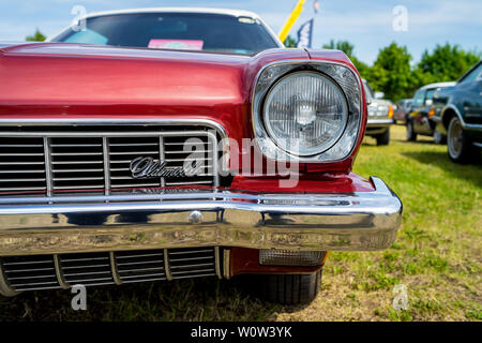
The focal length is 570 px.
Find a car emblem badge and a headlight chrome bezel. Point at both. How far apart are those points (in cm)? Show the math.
Car emblem badge: pixel (153, 169), depth: about 116.0 cm
Headlight chrome bezel: pixel (328, 72), depth: about 117.9 cm
Offset in the image plane: about 41.5 cm
Depth offset = 117.9 - 116.0 = 1.9 cm
Straight-line distance = sqrt(offset in the image plane^2 + depth offset^2) = sqrt(41.5^2 + 1.9^2) = 41.5 cm
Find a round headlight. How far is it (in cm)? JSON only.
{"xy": [305, 113], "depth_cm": 118.9}
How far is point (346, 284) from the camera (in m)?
1.57
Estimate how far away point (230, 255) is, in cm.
122.1
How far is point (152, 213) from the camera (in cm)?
109.7
